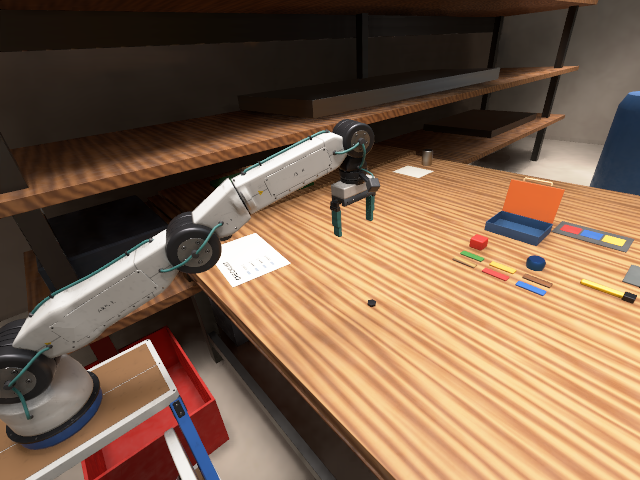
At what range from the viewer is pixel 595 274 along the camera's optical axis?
1.17 meters

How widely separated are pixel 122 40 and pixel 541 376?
2.63 meters

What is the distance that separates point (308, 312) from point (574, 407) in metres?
0.74

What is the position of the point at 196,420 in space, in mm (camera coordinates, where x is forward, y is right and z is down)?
(1346, -514, 751)

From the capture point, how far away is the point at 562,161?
461.5 centimetres

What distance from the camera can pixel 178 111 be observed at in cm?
269.7

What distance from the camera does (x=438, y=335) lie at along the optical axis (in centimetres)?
97.6

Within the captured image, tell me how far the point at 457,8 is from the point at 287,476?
3.99m

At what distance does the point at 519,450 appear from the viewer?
0.69 m

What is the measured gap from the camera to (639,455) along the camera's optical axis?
0.66 metres

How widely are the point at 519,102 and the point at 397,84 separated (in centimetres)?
477.9

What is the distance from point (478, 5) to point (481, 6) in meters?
0.14

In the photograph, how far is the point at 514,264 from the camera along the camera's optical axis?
126.0cm

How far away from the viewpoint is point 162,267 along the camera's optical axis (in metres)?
0.68

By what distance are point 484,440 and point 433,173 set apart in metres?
1.82

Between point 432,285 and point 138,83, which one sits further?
point 138,83

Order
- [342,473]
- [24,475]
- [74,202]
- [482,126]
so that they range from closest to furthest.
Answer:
[24,475] < [342,473] < [74,202] < [482,126]

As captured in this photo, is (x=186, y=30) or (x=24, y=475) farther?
(x=186, y=30)

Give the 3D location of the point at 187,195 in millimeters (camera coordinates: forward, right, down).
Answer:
(2206, -903, -303)

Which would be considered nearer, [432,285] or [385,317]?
[385,317]

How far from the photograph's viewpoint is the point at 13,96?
204.7cm

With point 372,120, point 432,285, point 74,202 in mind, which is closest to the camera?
point 432,285

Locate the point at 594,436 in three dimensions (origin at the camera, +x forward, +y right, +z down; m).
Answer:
(0.700, 0.594, 0.425)
